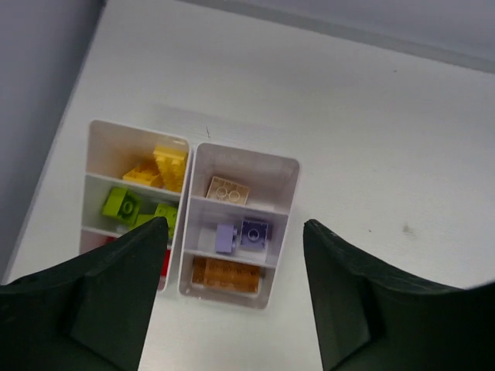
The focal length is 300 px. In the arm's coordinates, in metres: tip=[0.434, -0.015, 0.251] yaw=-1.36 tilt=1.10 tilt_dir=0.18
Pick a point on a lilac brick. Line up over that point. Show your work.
Lilac brick: at (226, 231)
Going straight down, the gripper lands at: (229, 244)
Gap right in the picture ≈ -0.004 m
Gap up in the picture ≈ 0.015 m
Picture right, in the arm's axes = (cos(yaw), sin(yaw)) = (cos(-1.36), sin(-1.36)) = (0.209, -0.978)
Picture up, in the arm's axes = (-sin(yaw), cos(yaw)) = (0.978, 0.209)
Move = gap right × picture right + gap up × picture up = -0.004 × (0.209, -0.978) + 0.015 × (0.978, 0.209) = (0.014, 0.007) m
Goal = tip + move = (0.434, -0.015) + (0.014, 0.007) = (0.448, -0.008) m
Distance to move = √(0.014² + 0.007²) = 0.016 m
Lined up before moving (within 0.02 m)? 0.016 < 0.02, so yes
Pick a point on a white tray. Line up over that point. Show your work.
White tray: at (271, 175)
Going straight down, the gripper lands at: (229, 244)
Gap right in the picture ≈ 0.043 m
Gap up in the picture ≈ 0.070 m
Picture right, in the arm's axes = (cos(yaw), sin(yaw)) = (cos(-1.36), sin(-1.36)) = (0.209, -0.978)
Picture up, in the arm's axes = (-sin(yaw), cos(yaw)) = (0.978, 0.209)
Move = gap right × picture right + gap up × picture up = 0.043 × (0.209, -0.978) + 0.070 × (0.978, 0.209) = (0.077, -0.027) m
Goal = tip + move = (0.434, -0.015) + (0.077, -0.027) = (0.511, -0.042) m
Distance to move = √(0.077² + (-0.027)²) = 0.082 m
Lined up before moving (within 0.02 m)? 0.082 ≥ 0.02, so no
